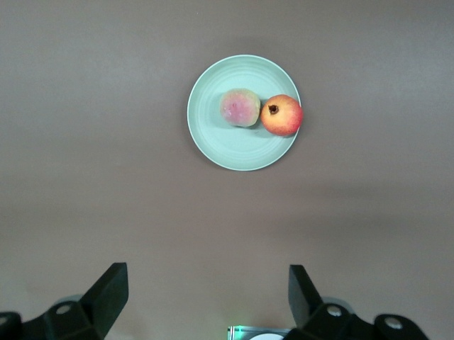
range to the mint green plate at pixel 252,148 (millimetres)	570
